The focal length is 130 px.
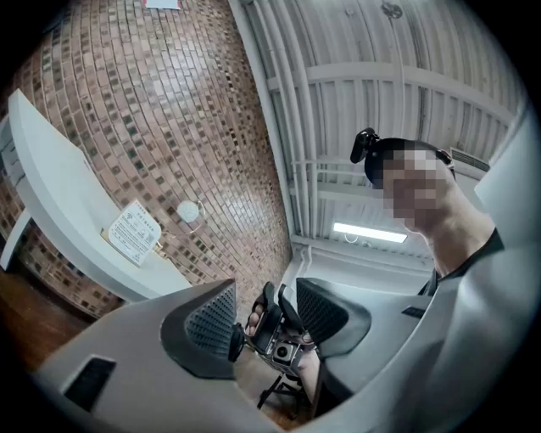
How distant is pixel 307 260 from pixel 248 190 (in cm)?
242.2

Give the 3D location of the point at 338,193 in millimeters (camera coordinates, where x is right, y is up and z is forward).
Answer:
(990, 337, 1722)

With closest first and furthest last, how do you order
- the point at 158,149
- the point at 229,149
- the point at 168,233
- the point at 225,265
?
1. the point at 158,149
2. the point at 168,233
3. the point at 229,149
4. the point at 225,265

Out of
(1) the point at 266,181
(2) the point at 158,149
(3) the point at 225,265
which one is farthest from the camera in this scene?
(1) the point at 266,181

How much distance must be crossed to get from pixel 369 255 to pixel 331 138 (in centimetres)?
226.2

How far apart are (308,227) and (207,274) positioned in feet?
6.082

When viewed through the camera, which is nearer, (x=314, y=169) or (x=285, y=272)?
(x=314, y=169)

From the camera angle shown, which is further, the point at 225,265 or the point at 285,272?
the point at 285,272

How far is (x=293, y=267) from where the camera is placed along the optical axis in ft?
10.171

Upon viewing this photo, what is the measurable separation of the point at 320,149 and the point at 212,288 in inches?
72.22

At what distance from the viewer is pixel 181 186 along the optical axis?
0.715 m

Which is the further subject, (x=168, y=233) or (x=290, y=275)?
(x=290, y=275)

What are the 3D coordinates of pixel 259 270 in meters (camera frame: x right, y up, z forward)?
(-0.174, -0.828, 1.879)

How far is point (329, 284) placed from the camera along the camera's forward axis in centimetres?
7.5

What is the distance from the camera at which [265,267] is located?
2.048 meters

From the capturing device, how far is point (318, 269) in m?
2.741

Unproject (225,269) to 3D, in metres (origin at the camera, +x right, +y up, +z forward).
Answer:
(-0.462, -0.555, 1.242)

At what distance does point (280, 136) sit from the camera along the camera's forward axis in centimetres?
151.5

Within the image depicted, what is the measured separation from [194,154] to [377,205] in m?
2.143

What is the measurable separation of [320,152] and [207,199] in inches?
58.07

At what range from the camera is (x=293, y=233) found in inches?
108.65

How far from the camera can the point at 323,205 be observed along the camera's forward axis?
2222mm

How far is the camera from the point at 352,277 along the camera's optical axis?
235.4cm
